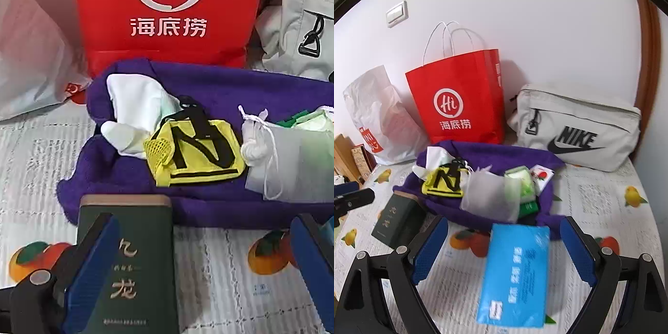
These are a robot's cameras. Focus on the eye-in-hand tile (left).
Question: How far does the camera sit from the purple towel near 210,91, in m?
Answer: About 0.407 meters.

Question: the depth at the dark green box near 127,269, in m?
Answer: About 0.198 meters.

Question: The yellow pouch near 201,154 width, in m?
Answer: About 0.101 meters.

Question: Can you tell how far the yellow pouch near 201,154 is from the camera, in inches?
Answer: About 12.1 inches.

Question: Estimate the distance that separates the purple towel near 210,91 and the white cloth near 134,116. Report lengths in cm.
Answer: About 12.9 centimeters.

